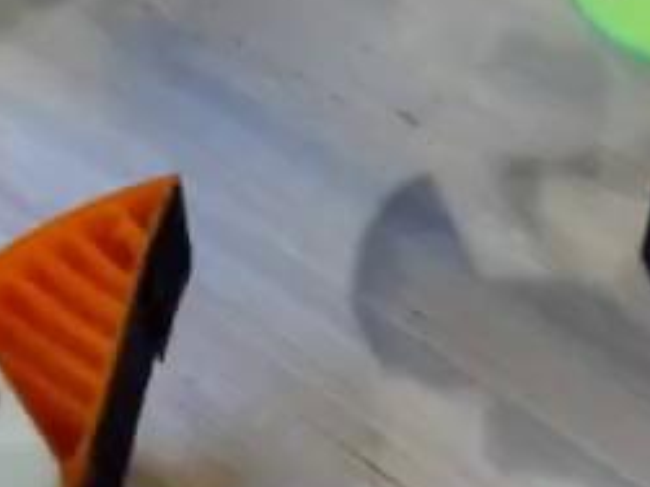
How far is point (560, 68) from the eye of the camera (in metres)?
0.346

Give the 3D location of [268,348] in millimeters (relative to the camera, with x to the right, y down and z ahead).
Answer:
(-22, 42, 394)

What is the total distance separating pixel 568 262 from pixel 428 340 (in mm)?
63

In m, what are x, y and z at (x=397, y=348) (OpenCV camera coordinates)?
(0.029, 0.041, 0.379)

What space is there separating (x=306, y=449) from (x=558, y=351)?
0.360 ft

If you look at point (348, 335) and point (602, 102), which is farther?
point (348, 335)

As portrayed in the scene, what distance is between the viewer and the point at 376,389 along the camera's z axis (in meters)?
0.383

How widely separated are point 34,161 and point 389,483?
19.9 centimetres

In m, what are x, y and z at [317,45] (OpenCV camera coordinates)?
(-0.003, -0.079, 0.371)

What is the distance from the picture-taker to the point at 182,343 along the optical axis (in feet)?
1.325

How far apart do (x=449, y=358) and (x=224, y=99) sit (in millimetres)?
137

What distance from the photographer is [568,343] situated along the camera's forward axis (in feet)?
1.179

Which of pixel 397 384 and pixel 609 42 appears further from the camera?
pixel 397 384

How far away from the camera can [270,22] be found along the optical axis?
37.6cm

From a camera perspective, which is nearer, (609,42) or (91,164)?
(609,42)

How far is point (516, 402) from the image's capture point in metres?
0.368

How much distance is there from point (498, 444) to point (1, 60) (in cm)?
26.1

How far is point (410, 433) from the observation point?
38.2 centimetres

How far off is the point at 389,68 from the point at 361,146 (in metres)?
0.033

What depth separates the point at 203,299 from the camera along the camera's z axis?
1.309ft

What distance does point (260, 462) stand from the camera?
0.401 metres
